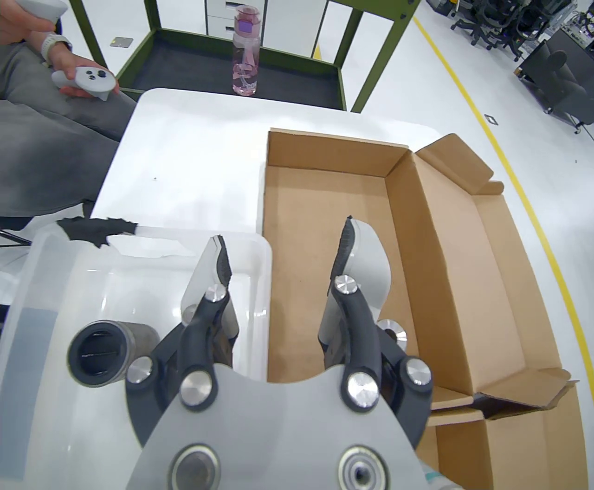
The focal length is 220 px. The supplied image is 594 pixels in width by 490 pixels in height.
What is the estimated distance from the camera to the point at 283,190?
33.8 cm

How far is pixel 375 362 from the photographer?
64 millimetres

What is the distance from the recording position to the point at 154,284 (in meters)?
0.262

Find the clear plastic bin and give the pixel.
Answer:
(251, 241)

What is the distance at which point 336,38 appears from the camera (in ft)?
5.964

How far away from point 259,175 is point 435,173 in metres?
0.278

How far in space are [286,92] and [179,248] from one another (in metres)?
0.701

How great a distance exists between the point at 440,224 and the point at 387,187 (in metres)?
0.113

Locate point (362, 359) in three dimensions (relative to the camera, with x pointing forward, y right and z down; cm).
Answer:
(6.4, 2.1, 3.7)

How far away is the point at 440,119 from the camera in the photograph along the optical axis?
157.0cm

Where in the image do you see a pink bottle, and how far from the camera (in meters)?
(244, 54), 0.597 meters

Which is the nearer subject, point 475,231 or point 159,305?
point 159,305

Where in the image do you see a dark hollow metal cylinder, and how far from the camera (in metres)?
(99, 353), 0.176 metres

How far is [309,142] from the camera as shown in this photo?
0.313 metres

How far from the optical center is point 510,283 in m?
0.346

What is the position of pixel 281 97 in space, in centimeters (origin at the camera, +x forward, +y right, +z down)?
(70.3, -3.2, -44.4)

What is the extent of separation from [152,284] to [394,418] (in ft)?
0.936

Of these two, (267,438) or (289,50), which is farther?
(289,50)

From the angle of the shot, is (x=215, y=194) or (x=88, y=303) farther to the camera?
(x=215, y=194)

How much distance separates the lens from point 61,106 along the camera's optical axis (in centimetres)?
39.9
